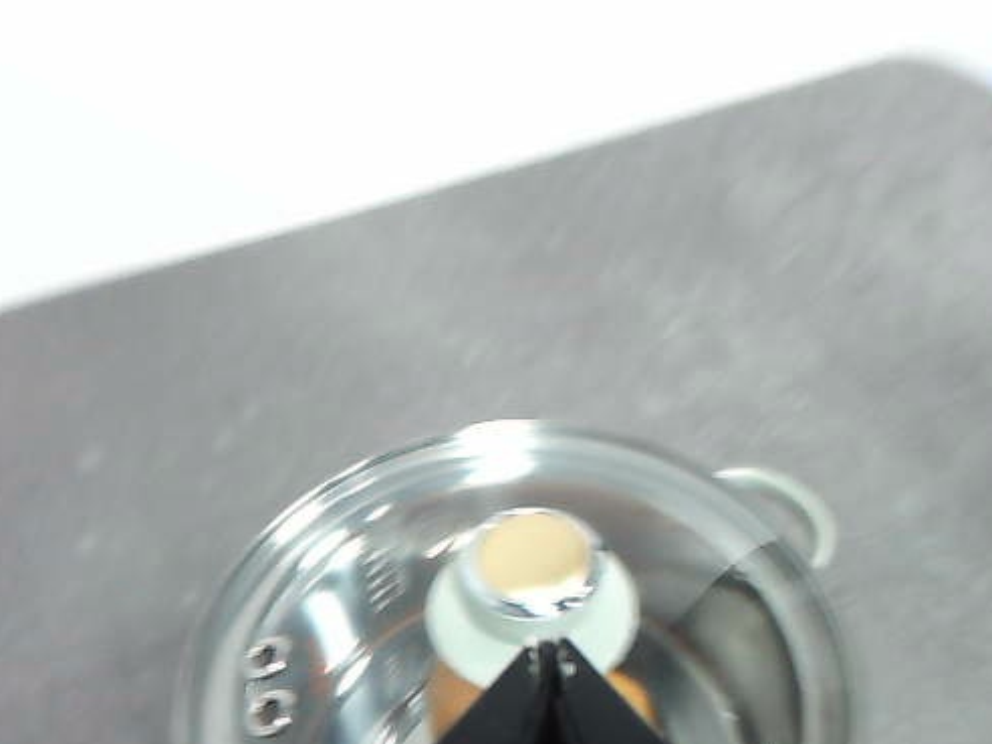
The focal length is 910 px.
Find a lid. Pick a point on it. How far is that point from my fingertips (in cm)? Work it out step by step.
Where the fingertips would meet: pixel (549, 670), depth ≈ 13.3 cm
Lid: pixel (384, 599), depth ≈ 40.0 cm
Forward = object depth − fingertip depth = 40.0 − 13.3 = 26.7 cm
Right of the fingertips ≈ -7.2 cm
Down from the fingertips ≈ 2.3 cm
Straight-line distance = √(forward² + right² + down²) = √(26.7² + (-7.2)² + 2.3²) = 27.7 cm
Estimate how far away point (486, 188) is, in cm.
83.3
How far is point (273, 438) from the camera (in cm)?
60.8
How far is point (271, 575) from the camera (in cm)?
36.2
